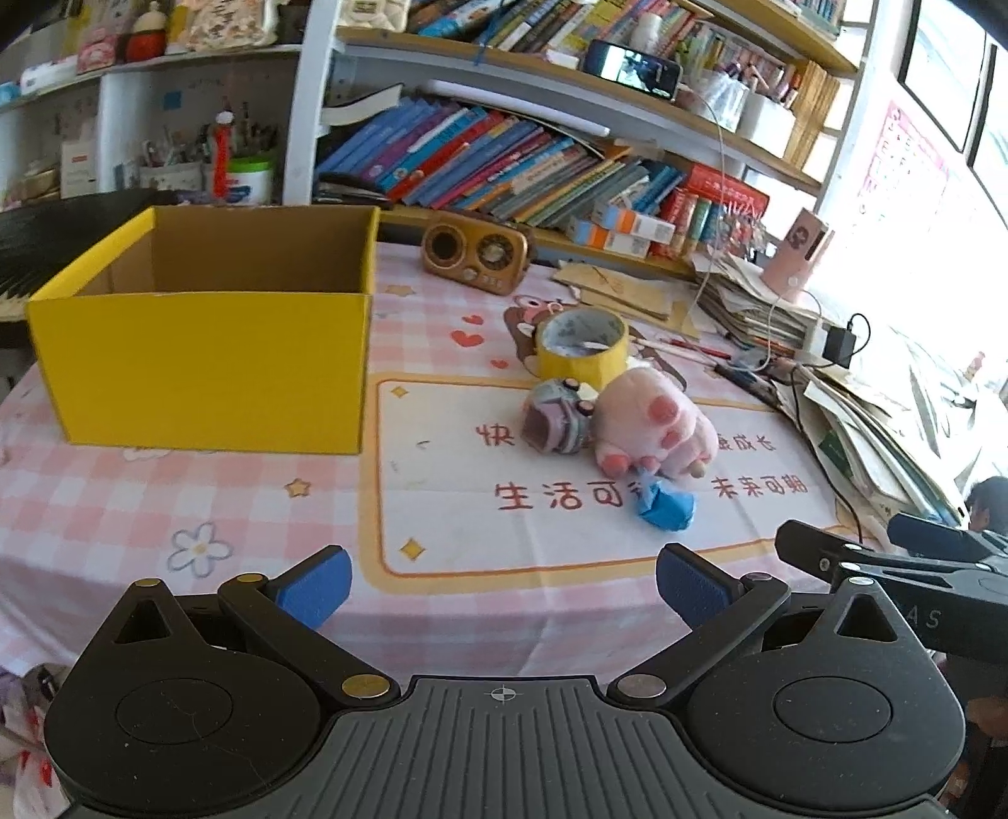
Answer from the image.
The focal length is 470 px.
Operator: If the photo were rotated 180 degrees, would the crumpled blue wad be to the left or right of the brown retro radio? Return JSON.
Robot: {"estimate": "left"}
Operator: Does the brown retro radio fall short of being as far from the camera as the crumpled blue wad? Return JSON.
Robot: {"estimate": "no"}
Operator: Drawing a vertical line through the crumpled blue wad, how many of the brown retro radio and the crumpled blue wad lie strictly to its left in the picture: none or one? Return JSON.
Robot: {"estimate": "one"}
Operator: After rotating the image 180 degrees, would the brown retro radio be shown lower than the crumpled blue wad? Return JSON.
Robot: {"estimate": "yes"}
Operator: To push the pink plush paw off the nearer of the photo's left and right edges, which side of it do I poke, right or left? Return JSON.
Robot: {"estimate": "left"}
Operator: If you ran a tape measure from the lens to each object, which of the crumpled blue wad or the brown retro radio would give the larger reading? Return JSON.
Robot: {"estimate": "the brown retro radio"}
